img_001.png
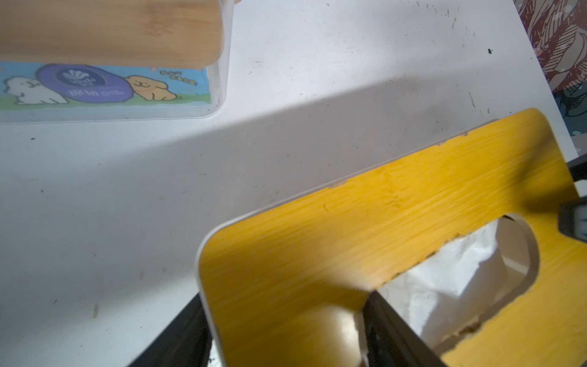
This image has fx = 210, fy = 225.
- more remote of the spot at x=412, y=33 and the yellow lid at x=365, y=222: The spot at x=412, y=33
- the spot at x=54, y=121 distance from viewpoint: 14.2 centimeters
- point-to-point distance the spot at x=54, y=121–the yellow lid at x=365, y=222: 21.0 centimeters
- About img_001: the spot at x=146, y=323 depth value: 14.1 centimeters
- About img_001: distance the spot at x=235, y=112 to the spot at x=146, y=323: 16.1 centimeters
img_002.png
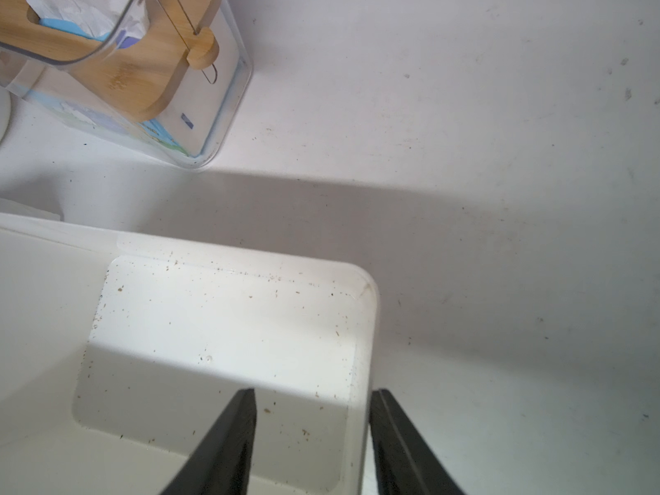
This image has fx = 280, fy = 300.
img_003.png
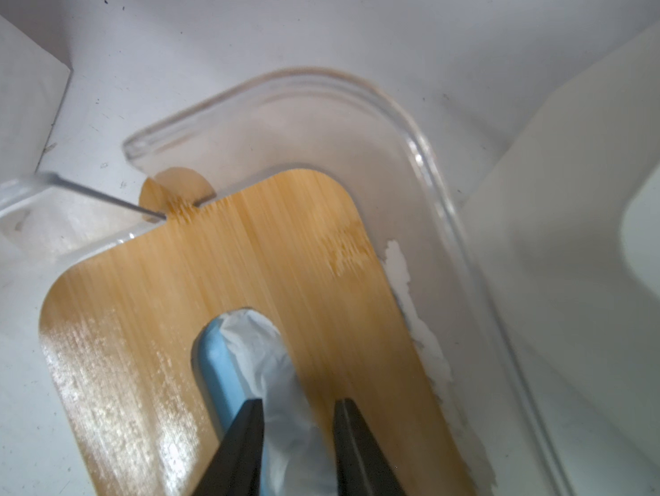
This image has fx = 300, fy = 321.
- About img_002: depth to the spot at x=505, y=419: 17.7 centimeters
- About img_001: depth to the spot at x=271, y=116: 19.3 centimeters
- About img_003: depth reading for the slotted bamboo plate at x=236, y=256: 9.0 centimeters
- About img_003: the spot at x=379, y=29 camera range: 17.0 centimeters
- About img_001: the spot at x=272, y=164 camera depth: 18.6 centimeters
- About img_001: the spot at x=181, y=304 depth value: 14.8 centimeters
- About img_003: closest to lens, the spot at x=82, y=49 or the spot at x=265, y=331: The spot at x=265, y=331
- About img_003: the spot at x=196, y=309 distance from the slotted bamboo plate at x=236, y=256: 1.9 centimeters
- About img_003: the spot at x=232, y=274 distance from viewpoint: 9.0 centimeters
